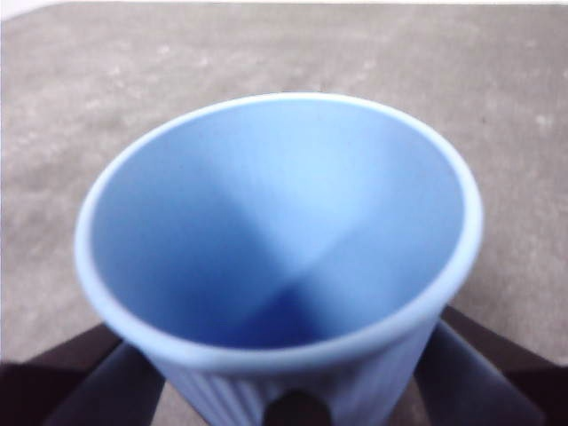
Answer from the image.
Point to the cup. x=285, y=222
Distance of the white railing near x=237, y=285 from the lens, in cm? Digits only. Not in this picture
